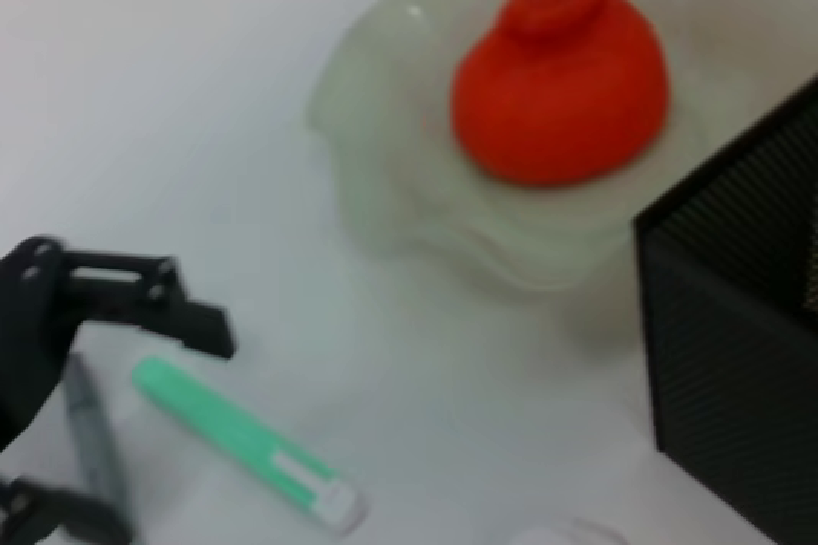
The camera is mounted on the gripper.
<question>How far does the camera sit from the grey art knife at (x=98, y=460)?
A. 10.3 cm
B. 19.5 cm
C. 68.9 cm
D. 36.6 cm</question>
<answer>D</answer>
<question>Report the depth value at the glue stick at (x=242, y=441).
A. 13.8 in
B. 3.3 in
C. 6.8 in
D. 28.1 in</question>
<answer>A</answer>
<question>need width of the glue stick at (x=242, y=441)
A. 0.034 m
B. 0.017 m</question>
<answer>B</answer>
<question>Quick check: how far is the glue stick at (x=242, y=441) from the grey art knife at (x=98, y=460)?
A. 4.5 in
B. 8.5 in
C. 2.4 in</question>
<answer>C</answer>
